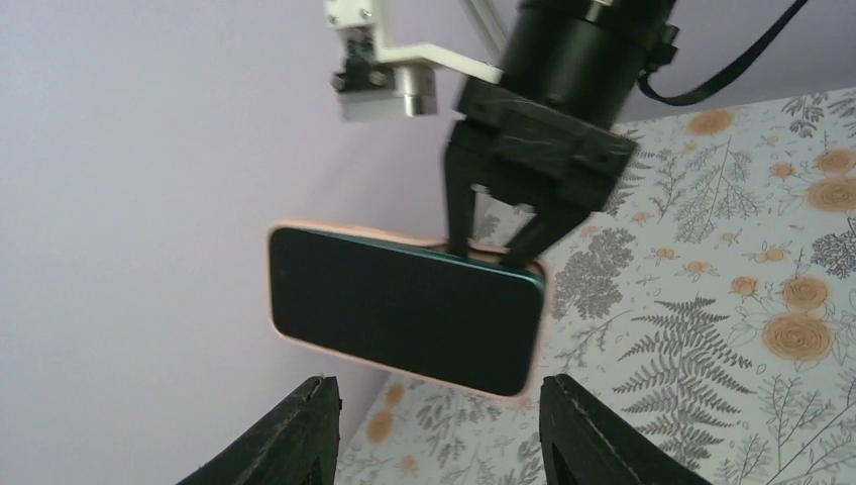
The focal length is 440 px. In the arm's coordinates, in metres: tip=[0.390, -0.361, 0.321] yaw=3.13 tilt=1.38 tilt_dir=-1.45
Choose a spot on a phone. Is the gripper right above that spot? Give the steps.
Phone: pixel (417, 310)
Spot straight below the gripper: below the picture
Gap right in the picture ≈ -0.050 m
Gap up in the picture ≈ 0.097 m
Picture right, in the arm's axes = (cos(yaw), sin(yaw)) = (cos(3.13), sin(3.13)) = (-1.000, 0.012)
Picture up, in the arm's axes = (-sin(yaw), cos(yaw)) = (-0.012, -1.000)
Move = gap right × picture right + gap up × picture up = -0.050 × (-1.000, 0.012) + 0.097 × (-0.012, -1.000) = (0.049, -0.098) m
Goal = tip + move = (0.390, -0.361) + (0.049, -0.098) = (0.439, -0.459) m
Length of the move = √(0.049² + (-0.098)²) = 0.110 m
Lined up (within 0.02 m)? 0.110 ≥ 0.02, so no
